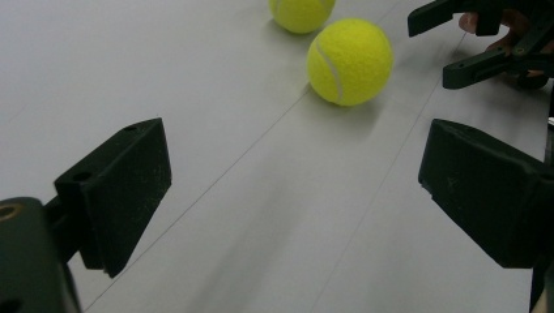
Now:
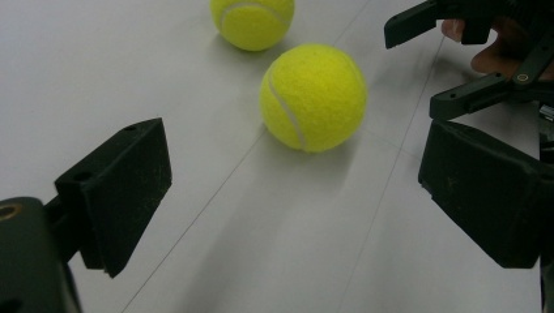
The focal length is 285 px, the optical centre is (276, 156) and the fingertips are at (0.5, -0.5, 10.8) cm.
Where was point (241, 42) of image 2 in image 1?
[291, 24]
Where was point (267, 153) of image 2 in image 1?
[308, 107]
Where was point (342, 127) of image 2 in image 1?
[372, 80]
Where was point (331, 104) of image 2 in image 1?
[364, 60]
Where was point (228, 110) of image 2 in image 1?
[278, 74]
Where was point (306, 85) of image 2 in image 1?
[346, 44]
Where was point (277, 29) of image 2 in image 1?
[321, 14]
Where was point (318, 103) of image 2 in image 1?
[354, 58]
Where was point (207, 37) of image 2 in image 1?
[261, 23]
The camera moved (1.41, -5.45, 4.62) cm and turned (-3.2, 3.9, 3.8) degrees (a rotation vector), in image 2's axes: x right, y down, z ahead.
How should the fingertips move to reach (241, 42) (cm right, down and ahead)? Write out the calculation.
Match in image 1: (291, 24)
Lens distortion: small
With the camera's turn undone = (291, 24) rotated by (3.2, -3.9, -3.8) degrees = (262, 4)
Parallax in y = 4 - 42 = -38 px
Pixels from centre = 4 - 156 = -152 px
Depth = (focal length × move down - pixels from centre × move ahead) / parallax = (285 × (-5.45) - (-152) × 4.62) / (-38) = (-1553.25 - (-702.24)) / (-38) = -851.01 / (-38) = 22.4 cm
Right of the camera = (x - centre x) × depth / focal length = (241 - 276) × 22.4 / 285 = -2.8 cm
Down from the camera = (y - centre y) × depth / focal length = (42 - 156) × 22.4 / 285 = -9.0 cm
From the fingertips = (right, down, depth) - fingertips = (-2.8, -9.0, 22.4) - (0.5, -0.5, 10.8) = (-3.3, -8.5, 11.6) cm
Between the fingers? no
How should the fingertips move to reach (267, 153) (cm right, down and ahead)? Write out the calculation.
Match in image 1: (308, 107)
Lens distortion: small
With the camera's turn undone = (308, 107) rotated by (3.2, -3.9, -3.8) degrees = (285, 89)
Parallax in y = 89 - 153 = -64 px
Pixels from centre = 89 - 156 = -67 px
Depth = (focal length × move down - pixels from centre × move ahead) / parallax = (285 × (-5.45) - (-67) × 4.62) / (-64) = (-1553.25 - (-309.54)) / (-64) = -1243.71 / (-64) = 19.4 cm
Right of the camera = (x - centre x) × depth / focal length = (267 - 276) × 19.4 / 285 = -0.6 cm
Down from the camera = (y - centre y) × depth / focal length = (153 - 156) × 19.4 / 285 = -0.2 cm
From the fingertips = (right, down, depth) - fingertips = (-0.6, -0.2, 19.4) - (0.5, -0.5, 10.8) = (-1.1, 0.3, 8.6) cm
Between the fingers? no
